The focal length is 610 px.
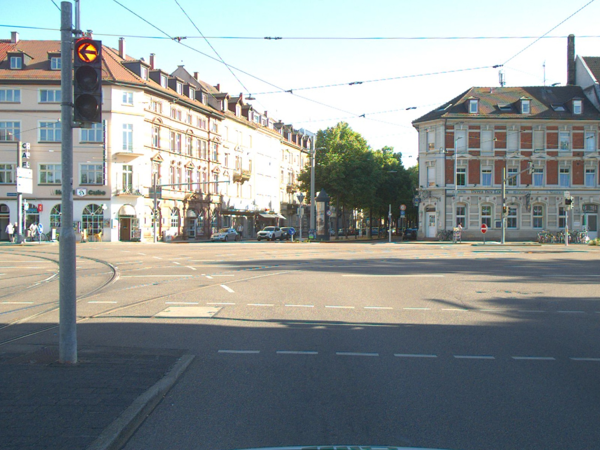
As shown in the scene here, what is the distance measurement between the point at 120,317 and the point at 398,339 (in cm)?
419

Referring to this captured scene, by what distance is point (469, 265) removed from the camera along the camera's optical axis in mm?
20490

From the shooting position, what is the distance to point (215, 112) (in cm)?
7431

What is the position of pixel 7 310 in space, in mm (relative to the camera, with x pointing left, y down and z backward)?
(4742, 1315, -9972)

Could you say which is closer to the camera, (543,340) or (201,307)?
(543,340)

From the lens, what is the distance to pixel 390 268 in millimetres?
19226

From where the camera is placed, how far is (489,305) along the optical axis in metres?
11.2

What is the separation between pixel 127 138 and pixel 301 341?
54.0 meters

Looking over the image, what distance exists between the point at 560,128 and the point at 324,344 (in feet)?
186

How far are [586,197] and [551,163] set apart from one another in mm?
4521

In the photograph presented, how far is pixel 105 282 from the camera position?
14.4 metres

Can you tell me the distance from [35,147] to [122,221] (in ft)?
33.7

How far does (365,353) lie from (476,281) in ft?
29.8

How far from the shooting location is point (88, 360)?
633 centimetres

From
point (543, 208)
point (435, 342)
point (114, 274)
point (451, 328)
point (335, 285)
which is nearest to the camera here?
point (435, 342)

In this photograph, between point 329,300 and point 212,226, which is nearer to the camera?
point 329,300

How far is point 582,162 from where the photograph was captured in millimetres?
57190

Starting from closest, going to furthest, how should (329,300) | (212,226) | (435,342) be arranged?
(435,342) < (329,300) < (212,226)

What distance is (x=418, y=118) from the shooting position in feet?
196

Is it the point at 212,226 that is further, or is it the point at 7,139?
the point at 212,226

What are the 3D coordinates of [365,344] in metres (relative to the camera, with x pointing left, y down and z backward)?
(-0.82, 1.42, -7.53)

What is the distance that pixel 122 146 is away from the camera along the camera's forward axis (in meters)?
58.1

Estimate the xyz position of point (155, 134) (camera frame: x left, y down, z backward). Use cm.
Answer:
(1466, -882, -6202)
